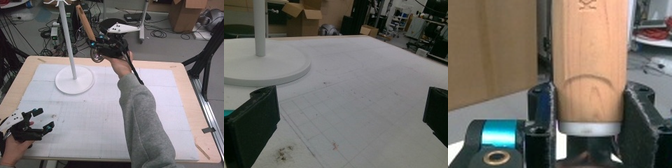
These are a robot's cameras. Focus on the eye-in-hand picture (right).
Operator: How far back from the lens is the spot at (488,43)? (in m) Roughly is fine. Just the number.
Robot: 1.87
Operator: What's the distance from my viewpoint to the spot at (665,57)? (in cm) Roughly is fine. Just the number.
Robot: 272
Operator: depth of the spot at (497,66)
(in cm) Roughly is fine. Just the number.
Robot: 196
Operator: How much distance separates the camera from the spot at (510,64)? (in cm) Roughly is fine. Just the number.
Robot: 201
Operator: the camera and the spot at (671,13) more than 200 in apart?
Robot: no
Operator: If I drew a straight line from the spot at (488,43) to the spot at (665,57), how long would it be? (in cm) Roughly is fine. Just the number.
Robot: 159
